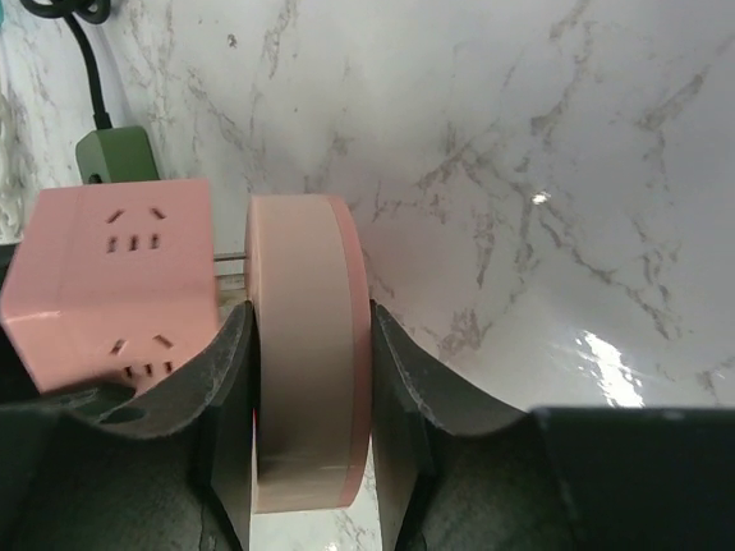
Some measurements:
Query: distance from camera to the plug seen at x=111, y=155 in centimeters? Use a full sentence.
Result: The estimated depth of the plug seen at x=111, y=155 from the camera is 29 centimeters.
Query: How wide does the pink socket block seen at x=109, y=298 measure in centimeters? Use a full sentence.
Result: The true width of the pink socket block seen at x=109, y=298 is 6 centimeters.
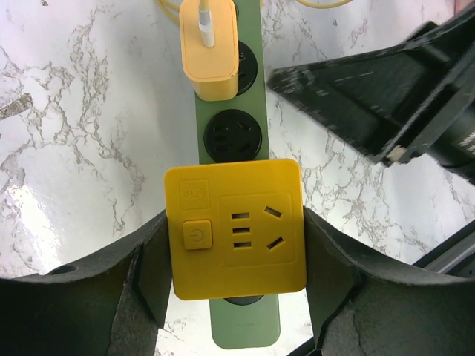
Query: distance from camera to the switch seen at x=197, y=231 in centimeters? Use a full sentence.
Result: The estimated depth of the switch seen at x=197, y=231 from the camera is 12 centimeters.
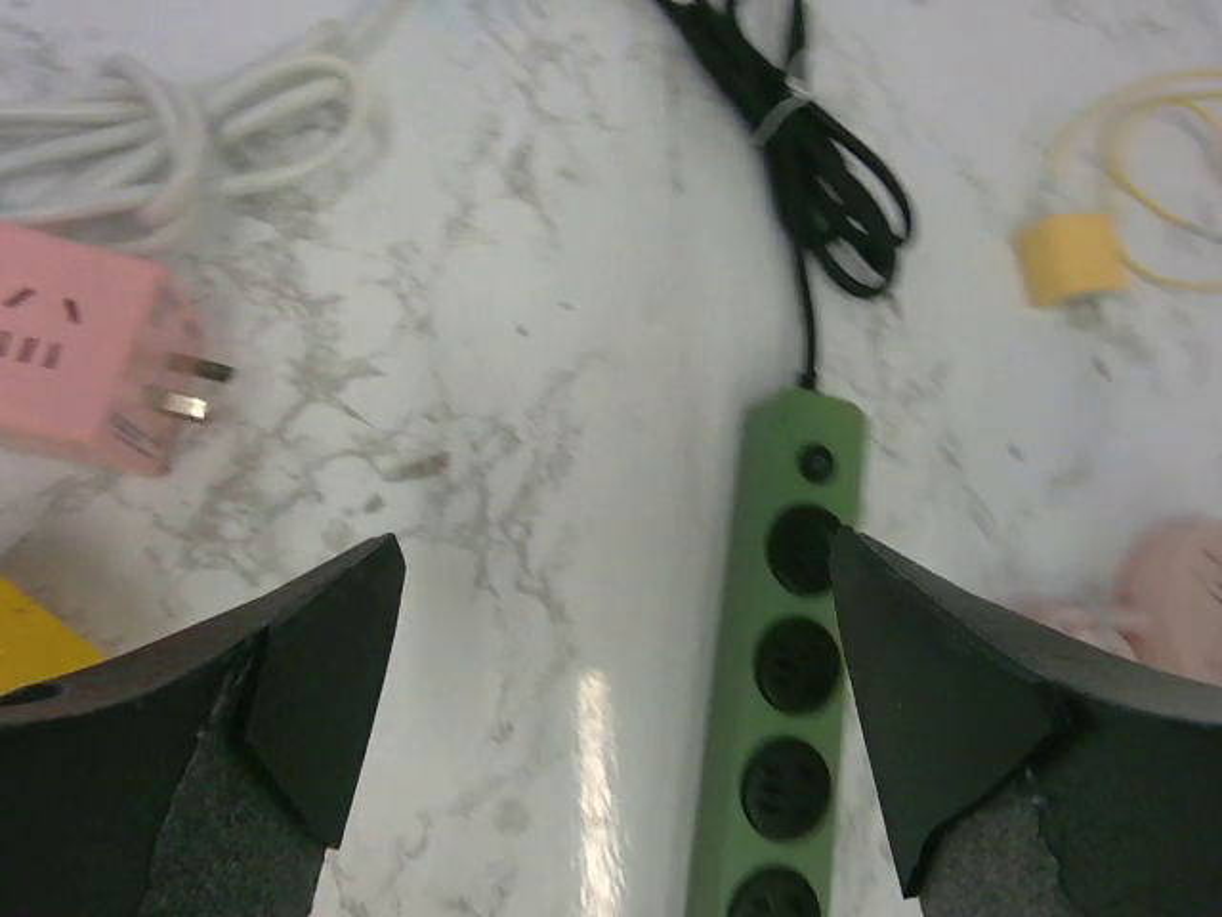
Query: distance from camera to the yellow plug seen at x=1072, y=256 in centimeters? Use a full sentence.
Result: The estimated depth of the yellow plug seen at x=1072, y=256 from the camera is 37 centimeters.
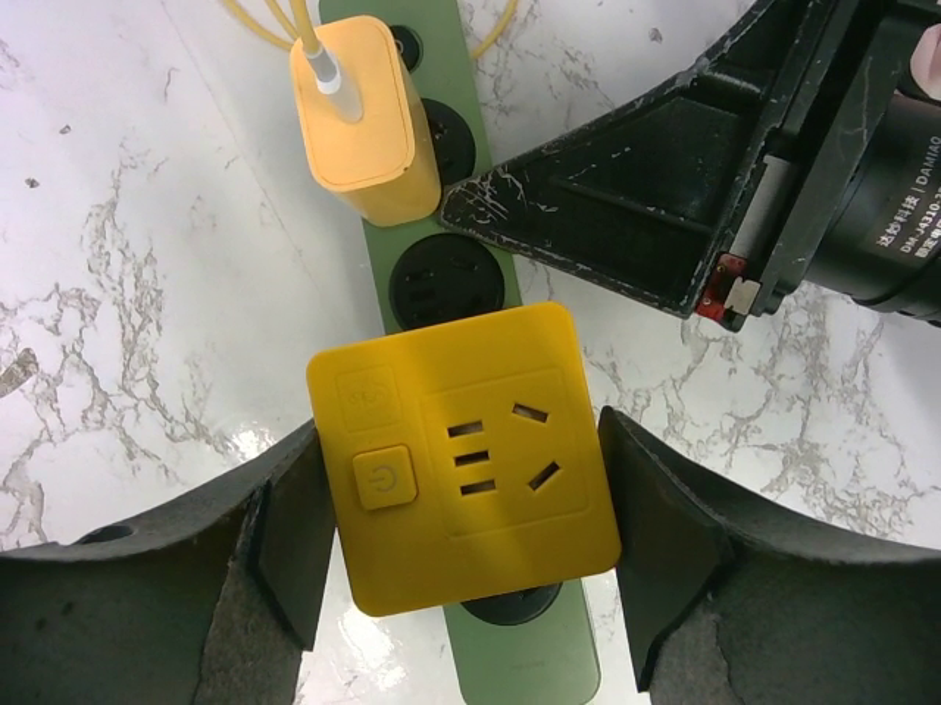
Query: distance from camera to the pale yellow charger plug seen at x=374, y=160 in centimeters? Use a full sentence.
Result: The estimated depth of the pale yellow charger plug seen at x=374, y=160 from the camera is 14 centimeters.
